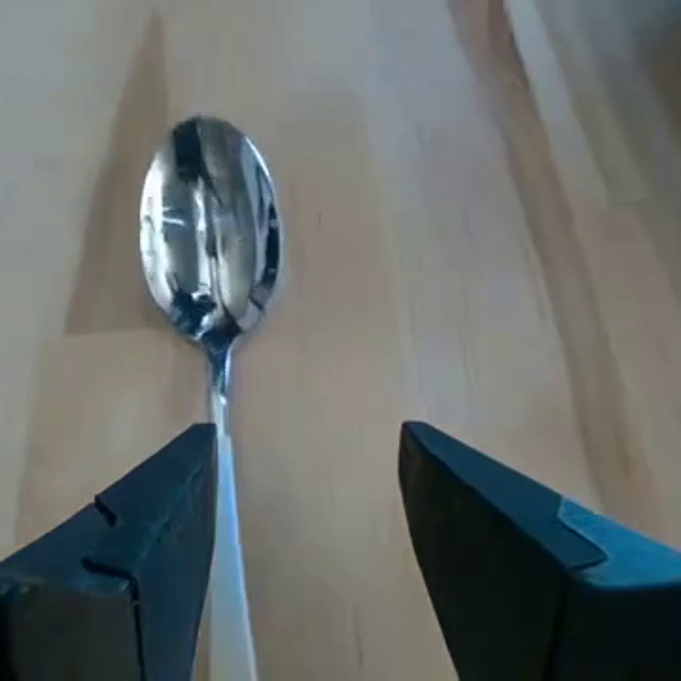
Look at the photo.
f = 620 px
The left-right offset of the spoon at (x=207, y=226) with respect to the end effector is 2.2 cm to the left.
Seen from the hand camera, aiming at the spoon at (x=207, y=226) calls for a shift up.
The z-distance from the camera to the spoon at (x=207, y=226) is 13.5 cm.
